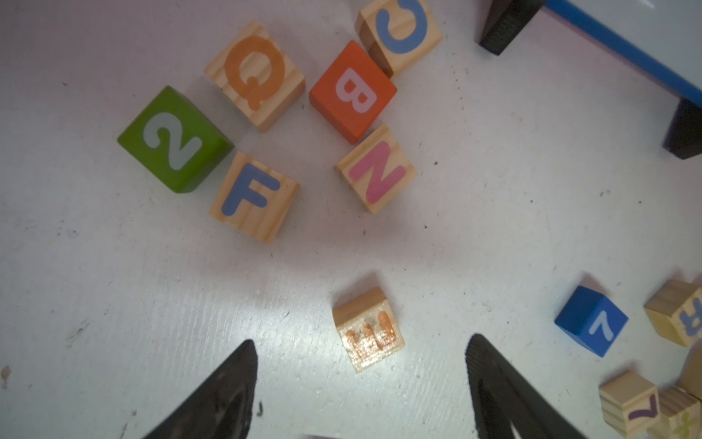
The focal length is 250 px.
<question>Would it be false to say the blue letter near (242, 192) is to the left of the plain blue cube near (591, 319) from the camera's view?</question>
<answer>No.</answer>
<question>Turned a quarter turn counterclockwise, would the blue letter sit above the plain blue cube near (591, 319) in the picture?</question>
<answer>No.</answer>
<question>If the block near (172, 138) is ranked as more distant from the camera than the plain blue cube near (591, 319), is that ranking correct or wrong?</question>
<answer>Wrong.</answer>
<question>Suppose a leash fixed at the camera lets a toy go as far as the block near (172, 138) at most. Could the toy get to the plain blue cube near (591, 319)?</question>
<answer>No.</answer>
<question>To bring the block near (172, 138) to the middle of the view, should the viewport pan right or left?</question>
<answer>Left.</answer>
